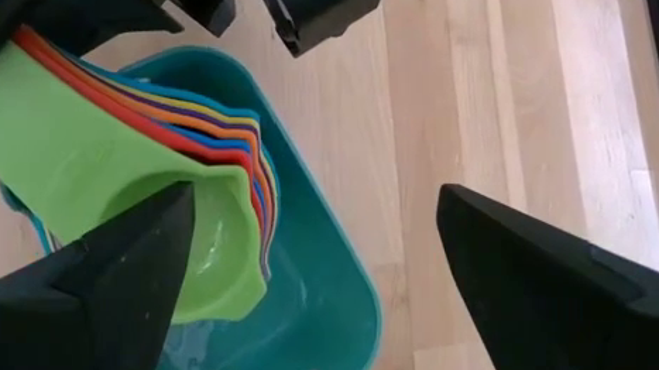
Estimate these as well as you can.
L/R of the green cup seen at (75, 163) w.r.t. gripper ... left
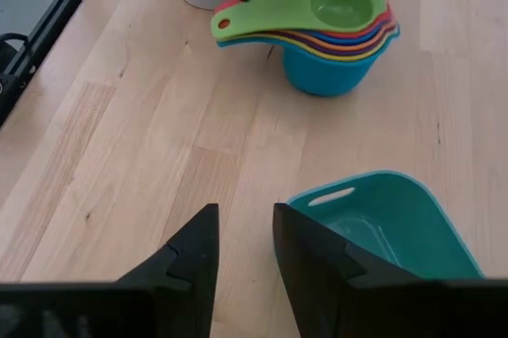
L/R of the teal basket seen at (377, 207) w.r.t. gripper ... right
